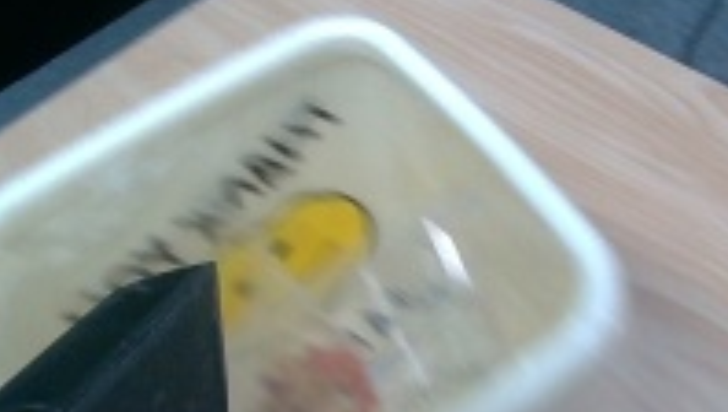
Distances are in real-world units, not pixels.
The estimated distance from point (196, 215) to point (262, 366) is 8.4 centimetres.
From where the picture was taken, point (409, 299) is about 35.1 centimetres away.
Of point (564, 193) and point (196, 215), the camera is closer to point (196, 215).
